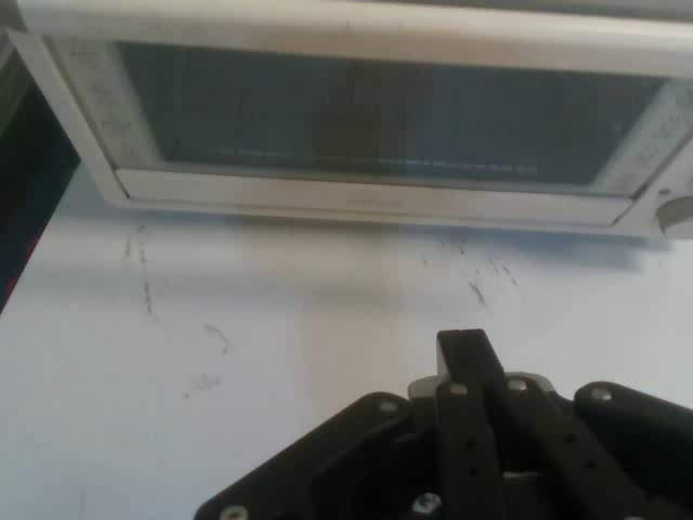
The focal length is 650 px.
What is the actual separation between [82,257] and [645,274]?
47.7 cm

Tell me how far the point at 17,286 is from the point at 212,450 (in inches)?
8.30

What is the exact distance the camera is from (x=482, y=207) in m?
0.51

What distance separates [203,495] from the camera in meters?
0.47

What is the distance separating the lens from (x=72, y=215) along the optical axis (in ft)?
1.85

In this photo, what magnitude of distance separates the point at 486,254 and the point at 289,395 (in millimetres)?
208

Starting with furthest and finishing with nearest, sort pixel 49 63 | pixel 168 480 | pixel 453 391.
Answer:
pixel 168 480, pixel 49 63, pixel 453 391

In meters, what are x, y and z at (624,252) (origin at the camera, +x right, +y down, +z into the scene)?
(0.241, -0.005, 0.575)

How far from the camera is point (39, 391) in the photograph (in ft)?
1.63

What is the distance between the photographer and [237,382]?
50.8 cm

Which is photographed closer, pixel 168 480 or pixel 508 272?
pixel 168 480

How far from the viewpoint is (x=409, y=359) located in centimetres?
52.3

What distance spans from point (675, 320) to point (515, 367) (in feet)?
0.48

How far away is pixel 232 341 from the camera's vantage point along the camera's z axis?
52.3 cm

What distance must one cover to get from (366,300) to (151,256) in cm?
18.5

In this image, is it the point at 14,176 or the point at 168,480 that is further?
the point at 14,176

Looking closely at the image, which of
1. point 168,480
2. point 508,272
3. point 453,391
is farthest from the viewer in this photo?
point 508,272

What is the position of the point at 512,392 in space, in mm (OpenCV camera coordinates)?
(34, 27, 134)

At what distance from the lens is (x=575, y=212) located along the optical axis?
1.667ft

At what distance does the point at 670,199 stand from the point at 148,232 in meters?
0.41

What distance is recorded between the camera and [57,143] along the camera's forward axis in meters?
0.59

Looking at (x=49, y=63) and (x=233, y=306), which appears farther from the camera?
(x=233, y=306)

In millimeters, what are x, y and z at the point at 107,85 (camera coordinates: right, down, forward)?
(-149, -108, 411)
